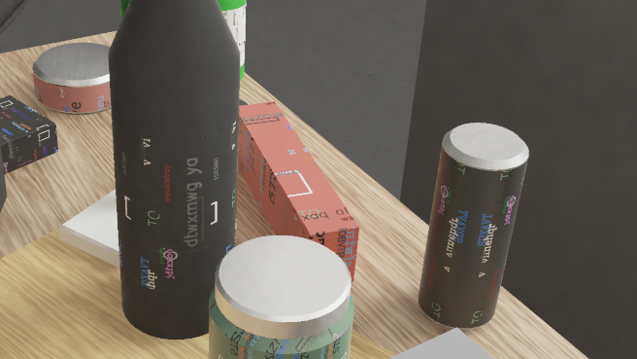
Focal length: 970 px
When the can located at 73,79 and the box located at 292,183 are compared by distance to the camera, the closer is the box.
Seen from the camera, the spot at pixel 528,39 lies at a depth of 1125 mm.
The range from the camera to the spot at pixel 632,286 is 1087 mm.
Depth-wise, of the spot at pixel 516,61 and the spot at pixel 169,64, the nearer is the spot at pixel 169,64.
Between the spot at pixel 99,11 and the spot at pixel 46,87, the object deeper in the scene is the spot at pixel 99,11.
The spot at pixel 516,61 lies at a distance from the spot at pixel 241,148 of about 481 mm.
